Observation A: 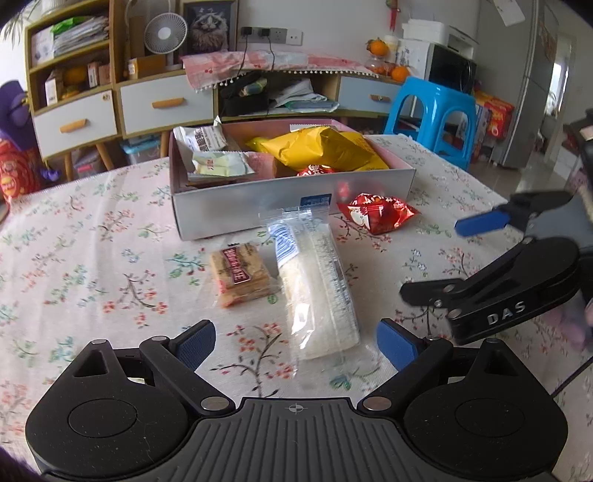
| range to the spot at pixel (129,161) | 38.9in |
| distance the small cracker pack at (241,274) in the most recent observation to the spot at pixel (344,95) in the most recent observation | 47.5in |
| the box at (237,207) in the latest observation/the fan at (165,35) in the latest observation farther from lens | the fan |
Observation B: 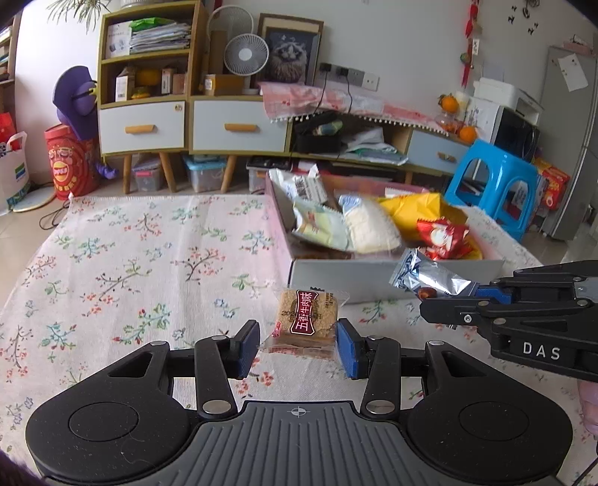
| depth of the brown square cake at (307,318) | 5.8in |
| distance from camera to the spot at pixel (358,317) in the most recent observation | 9.1in |
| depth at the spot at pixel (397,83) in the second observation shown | 46.3in |
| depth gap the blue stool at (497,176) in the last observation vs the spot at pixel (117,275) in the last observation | 25.7in |
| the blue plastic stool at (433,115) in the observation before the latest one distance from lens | 35.8in |
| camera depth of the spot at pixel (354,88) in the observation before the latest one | 42.7in |
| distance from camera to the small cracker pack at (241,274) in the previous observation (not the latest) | 7.1in |
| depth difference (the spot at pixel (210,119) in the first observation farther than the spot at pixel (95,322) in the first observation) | 31.7in |
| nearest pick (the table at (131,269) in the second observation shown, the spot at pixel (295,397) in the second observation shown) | the spot at pixel (295,397) in the second observation shown |
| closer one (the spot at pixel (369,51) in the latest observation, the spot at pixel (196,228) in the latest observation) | the spot at pixel (196,228) in the latest observation |
